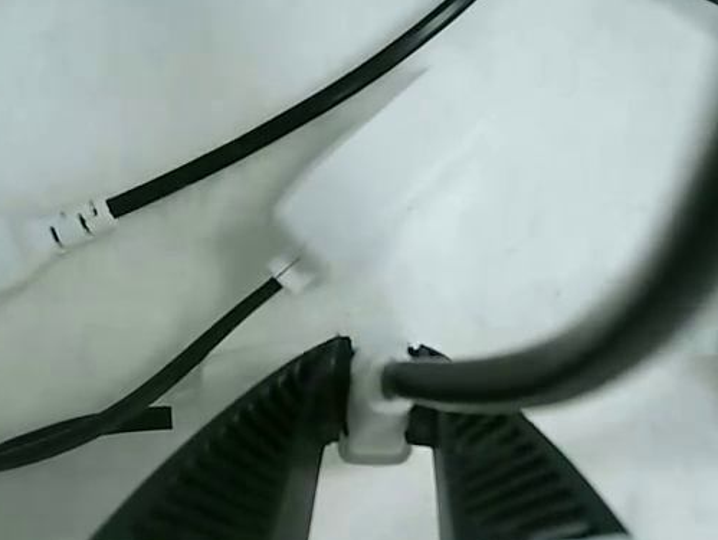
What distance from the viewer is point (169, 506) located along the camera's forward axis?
8.9 cm

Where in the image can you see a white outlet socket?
(360, 198)

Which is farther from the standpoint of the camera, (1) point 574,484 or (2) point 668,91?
(2) point 668,91

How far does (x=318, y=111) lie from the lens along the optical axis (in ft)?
0.528

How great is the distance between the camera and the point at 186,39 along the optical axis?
170mm

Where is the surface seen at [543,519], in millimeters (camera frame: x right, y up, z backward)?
(24, -33, -86)

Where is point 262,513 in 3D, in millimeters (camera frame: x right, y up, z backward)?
(-13, -33, -90)

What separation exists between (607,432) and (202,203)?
0.113m

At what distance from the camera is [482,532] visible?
8.4cm

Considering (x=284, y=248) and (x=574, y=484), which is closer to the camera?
(x=574, y=484)

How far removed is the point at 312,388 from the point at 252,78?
8.7 centimetres

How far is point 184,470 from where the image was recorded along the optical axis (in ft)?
0.315

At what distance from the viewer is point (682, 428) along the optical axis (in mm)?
152

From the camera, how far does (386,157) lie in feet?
0.468

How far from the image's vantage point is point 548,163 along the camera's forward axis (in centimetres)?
16.0

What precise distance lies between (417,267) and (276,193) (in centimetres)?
4.0

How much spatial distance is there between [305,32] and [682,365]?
4.87 inches
